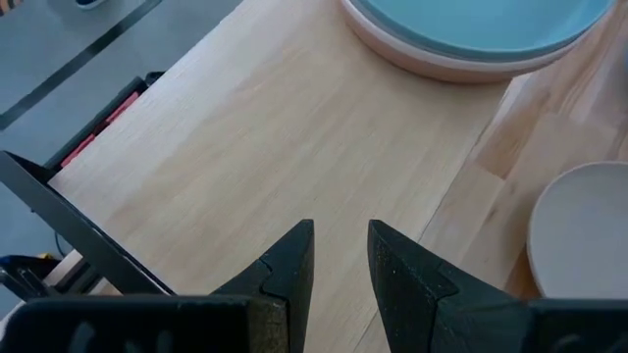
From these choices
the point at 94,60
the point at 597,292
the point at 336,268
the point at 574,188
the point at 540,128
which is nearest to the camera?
the point at 336,268

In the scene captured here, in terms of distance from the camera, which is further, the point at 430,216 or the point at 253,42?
the point at 253,42

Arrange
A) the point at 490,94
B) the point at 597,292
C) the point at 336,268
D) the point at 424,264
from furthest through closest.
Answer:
the point at 597,292 → the point at 490,94 → the point at 336,268 → the point at 424,264

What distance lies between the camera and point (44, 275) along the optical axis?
298 millimetres

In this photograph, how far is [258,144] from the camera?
7.63 inches

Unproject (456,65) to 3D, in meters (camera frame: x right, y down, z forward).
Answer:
(0.087, -0.070, 0.195)

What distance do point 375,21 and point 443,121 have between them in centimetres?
7.7

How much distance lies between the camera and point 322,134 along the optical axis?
0.20 meters

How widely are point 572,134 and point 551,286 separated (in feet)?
0.61

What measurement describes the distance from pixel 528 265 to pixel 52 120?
1730 mm

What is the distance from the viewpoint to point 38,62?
1.46m

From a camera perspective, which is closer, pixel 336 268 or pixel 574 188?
pixel 336 268

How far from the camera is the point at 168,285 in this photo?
164 millimetres

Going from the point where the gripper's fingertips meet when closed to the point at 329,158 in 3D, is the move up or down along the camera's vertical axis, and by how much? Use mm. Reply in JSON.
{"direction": "up", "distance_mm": 31}

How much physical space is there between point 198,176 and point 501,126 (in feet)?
1.13

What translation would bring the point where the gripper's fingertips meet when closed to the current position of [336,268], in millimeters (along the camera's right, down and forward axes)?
(0, 28, 58)

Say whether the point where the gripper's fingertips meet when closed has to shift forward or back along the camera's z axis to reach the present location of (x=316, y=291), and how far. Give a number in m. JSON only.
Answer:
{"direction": "forward", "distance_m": 0.054}

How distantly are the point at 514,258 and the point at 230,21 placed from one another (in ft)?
1.10

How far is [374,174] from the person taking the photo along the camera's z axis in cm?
18.7

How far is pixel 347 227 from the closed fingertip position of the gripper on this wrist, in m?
0.07

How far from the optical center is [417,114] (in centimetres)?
20.3

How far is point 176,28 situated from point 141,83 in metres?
0.82

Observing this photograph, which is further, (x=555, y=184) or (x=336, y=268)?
(x=555, y=184)

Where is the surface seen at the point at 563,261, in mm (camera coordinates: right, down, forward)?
(239, 79, 303)

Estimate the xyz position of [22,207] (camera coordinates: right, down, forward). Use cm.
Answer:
(-111.6, 10.8, 119.3)

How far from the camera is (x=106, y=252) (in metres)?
0.15

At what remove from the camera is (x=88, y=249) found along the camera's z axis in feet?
0.48
